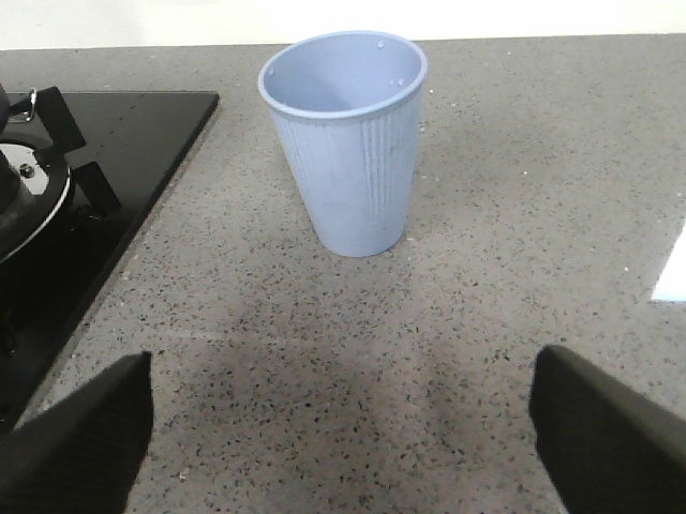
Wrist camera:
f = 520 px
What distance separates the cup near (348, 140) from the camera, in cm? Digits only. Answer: 24.4
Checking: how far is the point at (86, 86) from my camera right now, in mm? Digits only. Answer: 505
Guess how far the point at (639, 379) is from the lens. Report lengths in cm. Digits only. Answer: 24.3
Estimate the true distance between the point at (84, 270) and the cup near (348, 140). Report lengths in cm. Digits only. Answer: 19.0
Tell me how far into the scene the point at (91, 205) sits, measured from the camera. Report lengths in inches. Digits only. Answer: 14.5
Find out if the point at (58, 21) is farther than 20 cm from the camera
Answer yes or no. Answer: Yes
